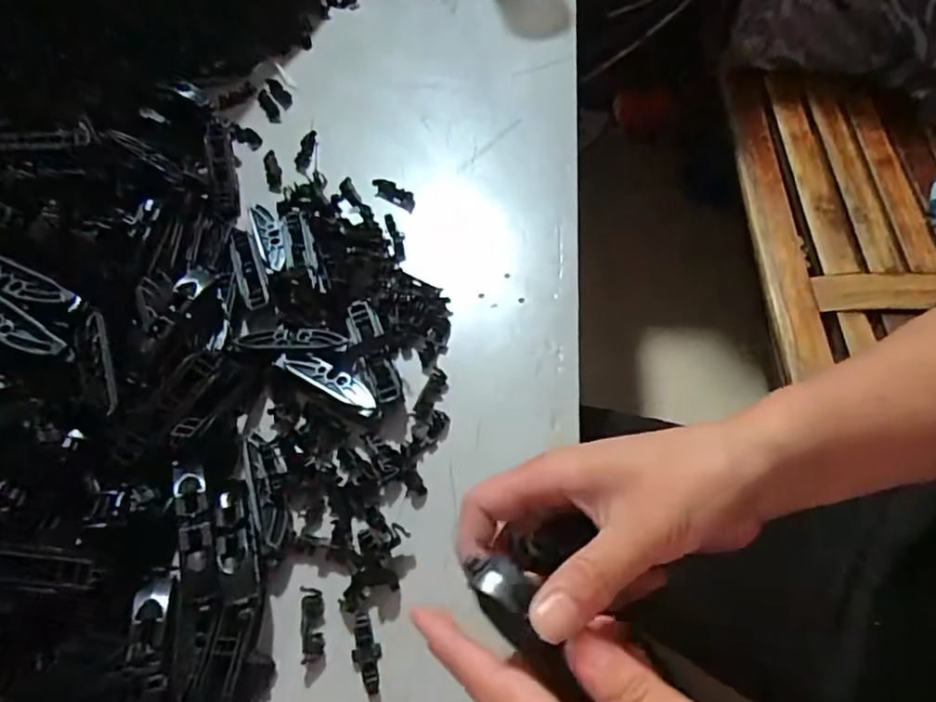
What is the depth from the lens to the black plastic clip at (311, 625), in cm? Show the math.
Opposite edges: (311, 587), (312, 663)
Physical span across the view ≈ 3.8 cm
Apparent span = √((312 − 311)² + (663 − 587)²) = 76 px
Focal length ≈ 630 px
Depth = focal length × physical span ÷ apparent span = 630 × 3.8 ÷ 76 = 31.5 cm
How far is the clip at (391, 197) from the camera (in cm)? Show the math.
Opposite edges: (372, 182), (414, 204)
Physical span across the view ≈ 3.6 cm
Apparent span = √((414 − 372)² + (204 − 182)²) = 47 px
Depth = focal length × physical span ÷ apparent span = 630 × 3.6 ÷ 47 = 48.3 cm
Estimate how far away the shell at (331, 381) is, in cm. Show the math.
Opposite edges: (283, 353), (376, 407)
Physical span across the view ≈ 6.5 cm
Apparent span = √((376 − 283)² + (407 − 353)²) = 108 px
Depth = focal length × physical span ÷ apparent span = 630 × 6.5 ÷ 108 = 37.9 cm
